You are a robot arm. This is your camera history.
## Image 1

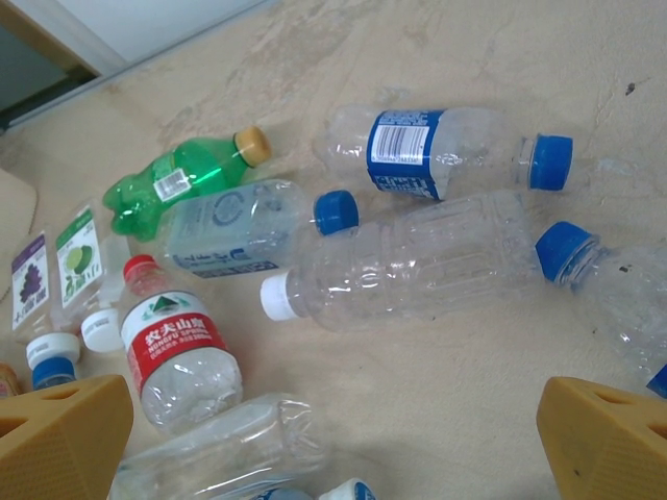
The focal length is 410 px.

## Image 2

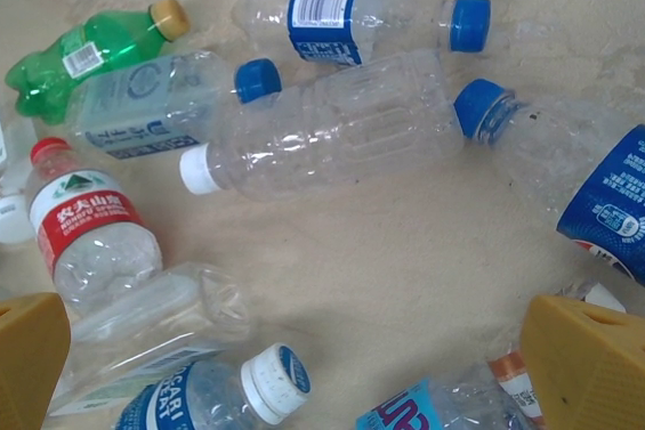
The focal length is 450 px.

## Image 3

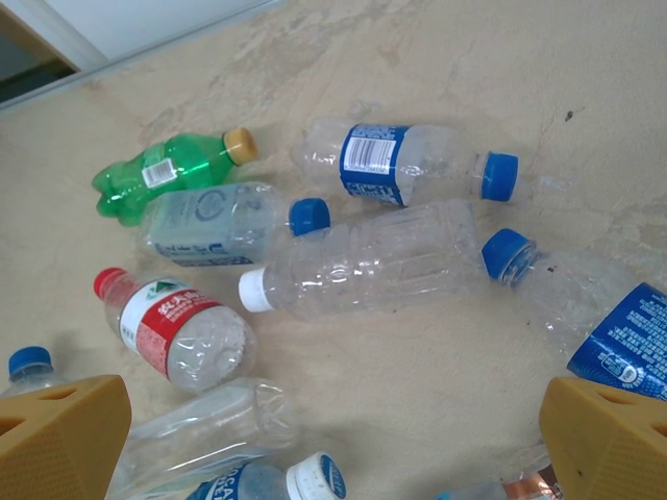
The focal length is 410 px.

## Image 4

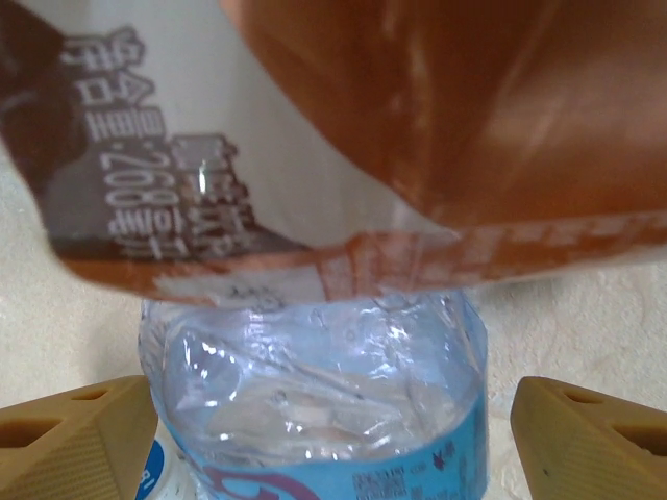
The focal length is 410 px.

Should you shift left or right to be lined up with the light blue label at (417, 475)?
right
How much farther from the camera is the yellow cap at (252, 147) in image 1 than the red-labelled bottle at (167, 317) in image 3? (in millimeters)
62
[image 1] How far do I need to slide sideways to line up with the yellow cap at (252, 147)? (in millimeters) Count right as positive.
-68
